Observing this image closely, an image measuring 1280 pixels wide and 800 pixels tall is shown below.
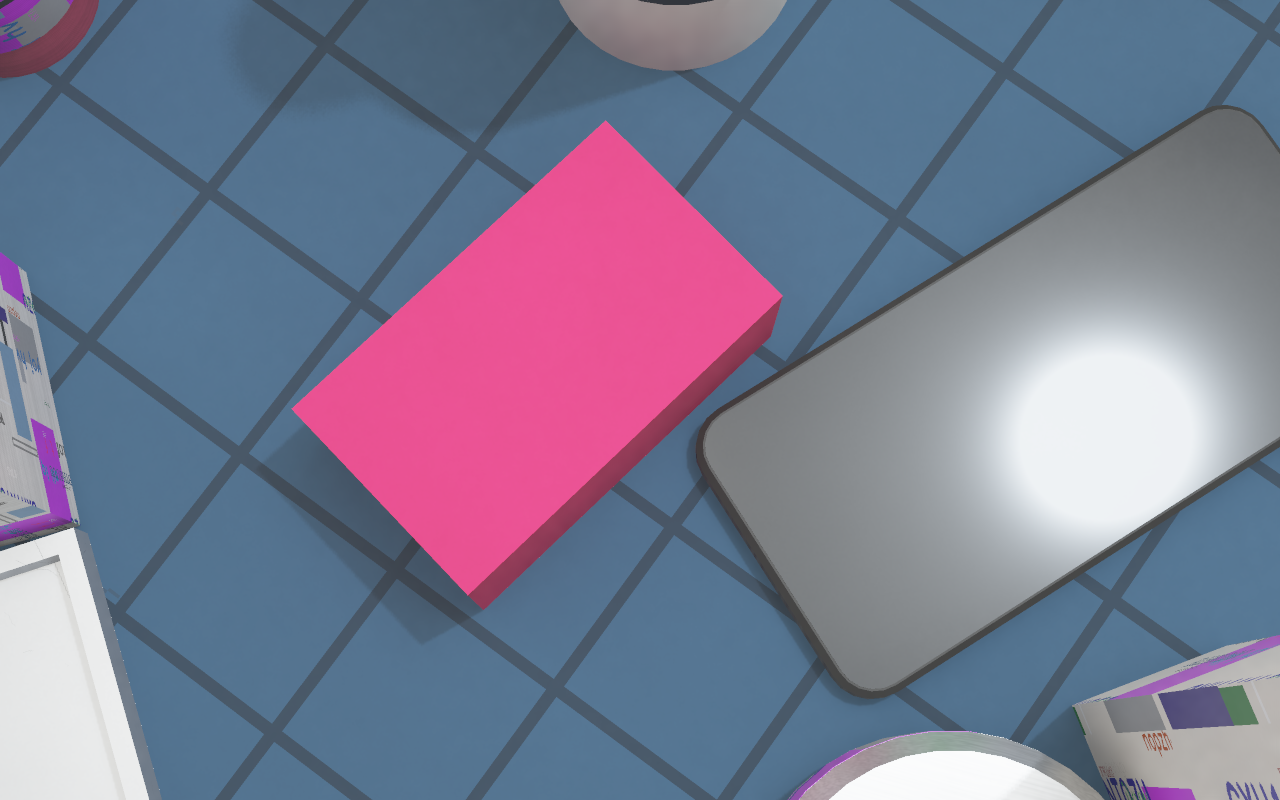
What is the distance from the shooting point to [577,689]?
16.75 inches

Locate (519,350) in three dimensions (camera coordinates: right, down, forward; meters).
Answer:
(-0.025, -0.010, 0.400)

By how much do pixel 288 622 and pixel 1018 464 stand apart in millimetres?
168

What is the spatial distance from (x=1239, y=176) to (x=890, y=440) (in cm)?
10.3

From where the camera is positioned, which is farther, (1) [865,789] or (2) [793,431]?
(2) [793,431]

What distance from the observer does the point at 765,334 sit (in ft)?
1.411

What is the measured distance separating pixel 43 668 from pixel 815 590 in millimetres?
173

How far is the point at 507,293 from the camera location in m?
0.403

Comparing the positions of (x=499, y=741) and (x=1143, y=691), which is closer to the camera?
(x=1143, y=691)

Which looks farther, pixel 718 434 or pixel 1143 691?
pixel 718 434

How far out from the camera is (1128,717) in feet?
1.245

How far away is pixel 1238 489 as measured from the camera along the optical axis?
434mm

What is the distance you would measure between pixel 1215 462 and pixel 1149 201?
62 millimetres

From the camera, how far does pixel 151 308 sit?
0.442m

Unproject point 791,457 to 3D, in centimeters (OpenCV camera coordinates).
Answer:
(3.4, 1.3, 42.7)

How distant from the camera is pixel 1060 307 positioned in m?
0.433

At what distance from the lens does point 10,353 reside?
1.351ft

